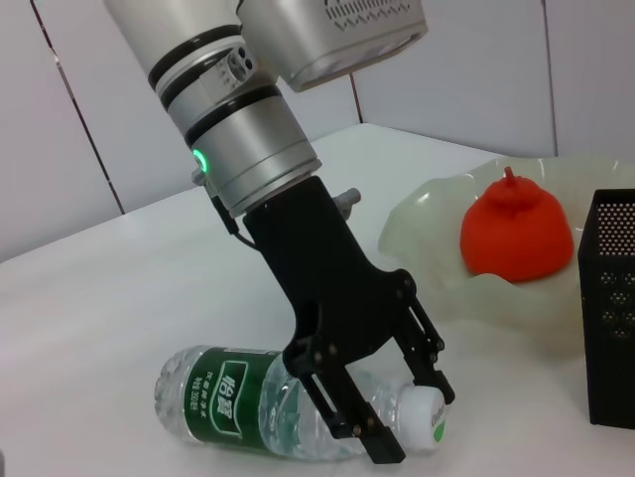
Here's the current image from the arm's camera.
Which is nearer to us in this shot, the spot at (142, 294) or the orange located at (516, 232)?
the orange located at (516, 232)
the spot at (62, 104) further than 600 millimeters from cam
yes
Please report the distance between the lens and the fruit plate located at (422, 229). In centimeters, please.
about 52.3 centimeters
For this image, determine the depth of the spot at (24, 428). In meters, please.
about 0.474 meters
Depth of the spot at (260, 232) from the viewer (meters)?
about 0.295 meters
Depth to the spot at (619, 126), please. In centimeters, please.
about 57.1 centimeters
